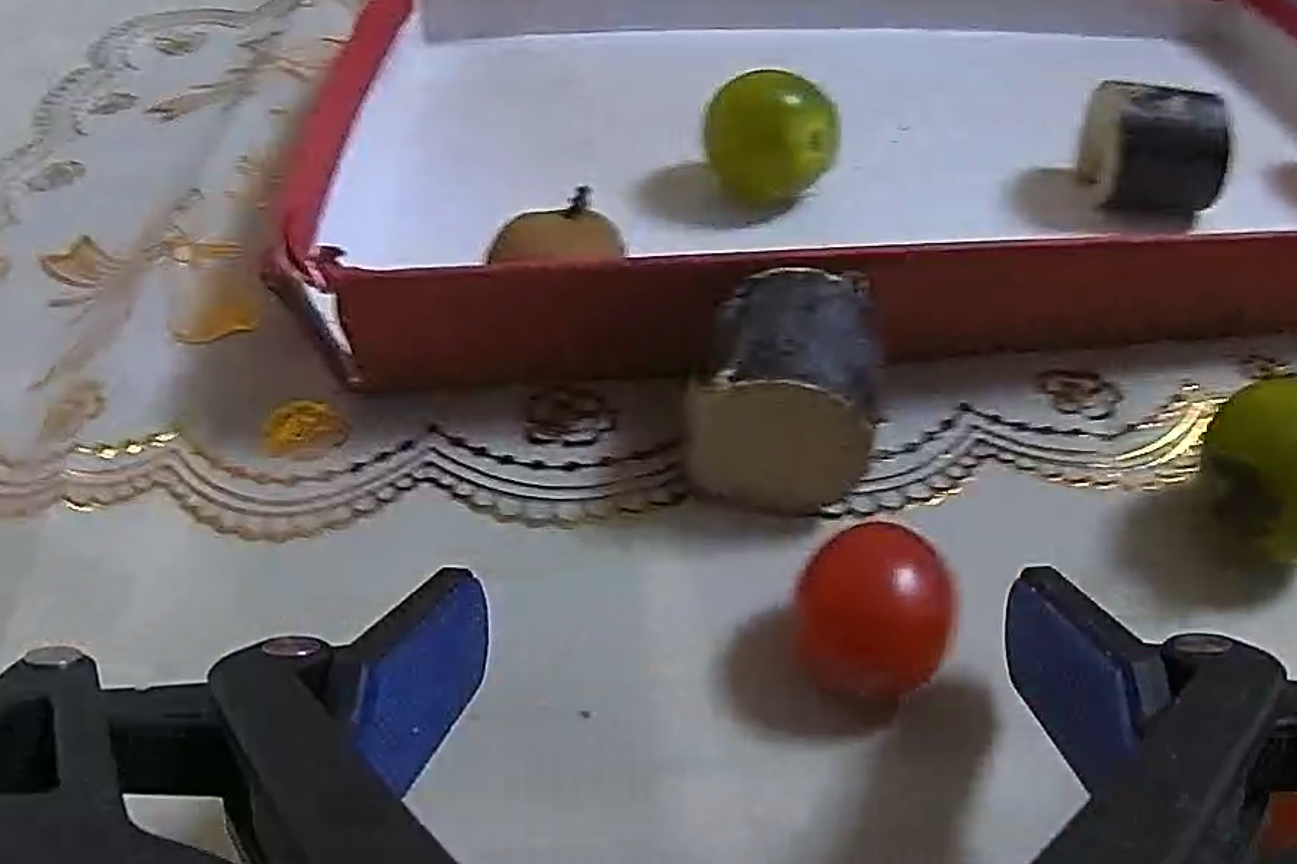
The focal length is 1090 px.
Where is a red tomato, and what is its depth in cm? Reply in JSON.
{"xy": [877, 611], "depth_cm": 15.4}
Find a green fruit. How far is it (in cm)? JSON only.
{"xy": [771, 134], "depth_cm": 26.2}
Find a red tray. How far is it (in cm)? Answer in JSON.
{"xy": [906, 313], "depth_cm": 21.7}
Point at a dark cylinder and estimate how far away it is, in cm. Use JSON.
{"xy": [785, 410], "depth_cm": 18.0}
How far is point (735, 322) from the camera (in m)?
0.190
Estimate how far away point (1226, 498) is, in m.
0.179
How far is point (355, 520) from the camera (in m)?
0.185
